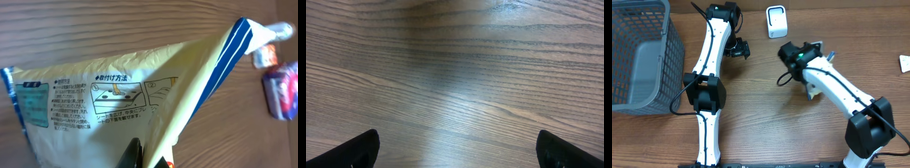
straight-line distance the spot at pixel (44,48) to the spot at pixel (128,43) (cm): 11.0
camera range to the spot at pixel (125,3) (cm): 26.4
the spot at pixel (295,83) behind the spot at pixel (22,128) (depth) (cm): 28.6
